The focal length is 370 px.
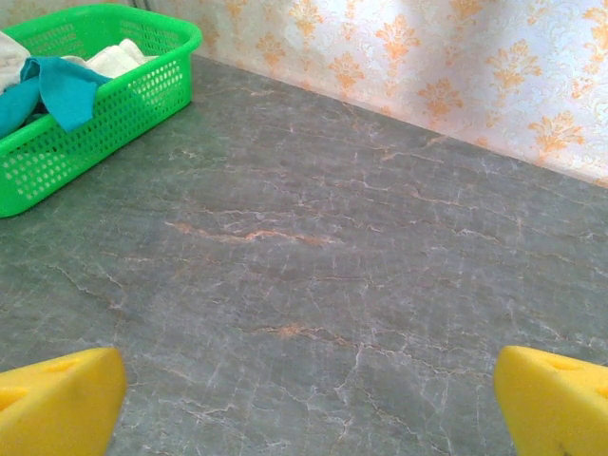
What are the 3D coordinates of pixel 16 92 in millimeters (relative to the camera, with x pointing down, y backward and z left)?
(-128, -356, 282)

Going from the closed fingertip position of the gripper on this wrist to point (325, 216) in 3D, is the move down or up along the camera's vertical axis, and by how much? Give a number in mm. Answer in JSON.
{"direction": "up", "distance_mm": 45}

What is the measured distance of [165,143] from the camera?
49.4 cm

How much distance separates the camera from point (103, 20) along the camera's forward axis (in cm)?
54.8

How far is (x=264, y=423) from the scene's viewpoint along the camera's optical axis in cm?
26.6

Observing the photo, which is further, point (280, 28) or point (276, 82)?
point (276, 82)

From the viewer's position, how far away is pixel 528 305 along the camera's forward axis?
1.065 feet

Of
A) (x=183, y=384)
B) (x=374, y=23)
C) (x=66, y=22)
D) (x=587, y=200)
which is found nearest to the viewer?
(x=183, y=384)

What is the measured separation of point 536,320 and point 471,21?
0.324 metres

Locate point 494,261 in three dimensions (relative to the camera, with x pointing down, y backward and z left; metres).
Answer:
(0.036, -0.357, -0.180)

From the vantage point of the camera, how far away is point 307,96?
1.863 feet

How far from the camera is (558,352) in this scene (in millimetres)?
296

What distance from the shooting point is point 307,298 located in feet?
1.096

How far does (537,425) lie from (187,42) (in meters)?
0.537

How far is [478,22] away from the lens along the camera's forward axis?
40.8 cm

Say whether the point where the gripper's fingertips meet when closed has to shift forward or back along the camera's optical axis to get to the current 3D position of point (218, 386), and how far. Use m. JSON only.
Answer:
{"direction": "forward", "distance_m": 0.191}

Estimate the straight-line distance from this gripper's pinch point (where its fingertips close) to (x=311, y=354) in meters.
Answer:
0.218

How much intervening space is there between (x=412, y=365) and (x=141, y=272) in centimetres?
26.1

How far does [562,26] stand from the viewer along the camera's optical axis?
0.370 m

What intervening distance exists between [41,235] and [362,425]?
0.370 m

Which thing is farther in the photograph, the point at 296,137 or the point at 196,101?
the point at 196,101

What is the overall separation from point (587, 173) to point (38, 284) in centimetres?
60.7

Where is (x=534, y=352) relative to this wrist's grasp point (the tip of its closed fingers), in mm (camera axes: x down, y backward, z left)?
(-6, 10, -51)

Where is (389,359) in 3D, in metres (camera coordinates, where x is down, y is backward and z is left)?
(0.108, -0.296, -0.066)

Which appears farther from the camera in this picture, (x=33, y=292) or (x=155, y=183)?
(x=155, y=183)

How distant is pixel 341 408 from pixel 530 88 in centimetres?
39.8

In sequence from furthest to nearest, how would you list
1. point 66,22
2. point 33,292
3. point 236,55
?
point 236,55
point 66,22
point 33,292
